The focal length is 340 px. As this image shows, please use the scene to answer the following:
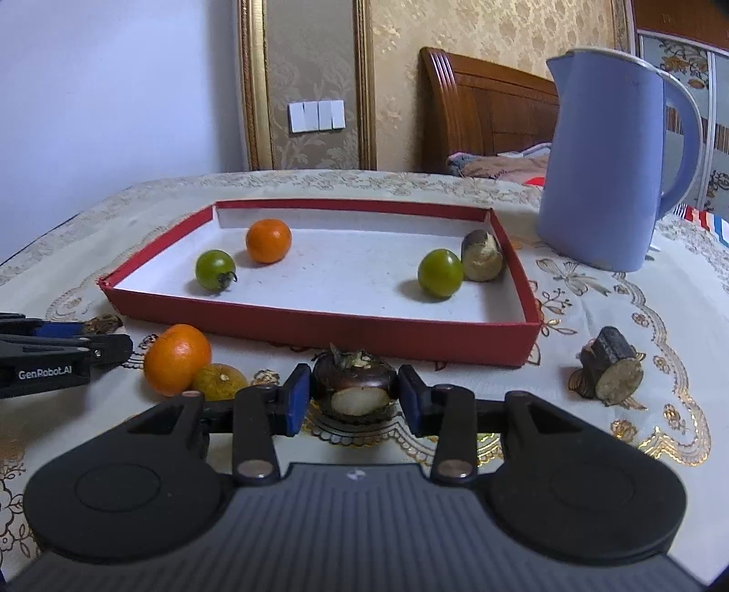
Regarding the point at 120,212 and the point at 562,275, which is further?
the point at 120,212

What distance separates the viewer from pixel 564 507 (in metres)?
0.040

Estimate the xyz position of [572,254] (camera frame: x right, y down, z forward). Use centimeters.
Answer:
(22.7, -3.7, 30.3)

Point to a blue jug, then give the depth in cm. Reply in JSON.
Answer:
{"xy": [602, 160], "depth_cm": 24.9}

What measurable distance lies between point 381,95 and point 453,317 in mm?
1019

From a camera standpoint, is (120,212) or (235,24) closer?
(120,212)

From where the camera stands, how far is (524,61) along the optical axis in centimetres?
119.3

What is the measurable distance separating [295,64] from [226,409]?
3.246 ft

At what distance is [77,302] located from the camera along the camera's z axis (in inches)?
10.22

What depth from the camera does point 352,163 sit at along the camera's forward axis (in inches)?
40.59

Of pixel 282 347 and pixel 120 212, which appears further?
pixel 120 212

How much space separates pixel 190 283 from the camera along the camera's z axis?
10.91 inches

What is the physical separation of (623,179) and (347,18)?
942mm

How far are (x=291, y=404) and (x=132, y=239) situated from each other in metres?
0.421

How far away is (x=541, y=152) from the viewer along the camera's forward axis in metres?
1.214

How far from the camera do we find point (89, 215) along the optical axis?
52.9cm

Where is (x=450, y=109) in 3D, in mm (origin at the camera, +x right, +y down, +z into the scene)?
(325, -621, 1018)

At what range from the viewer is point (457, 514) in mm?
45
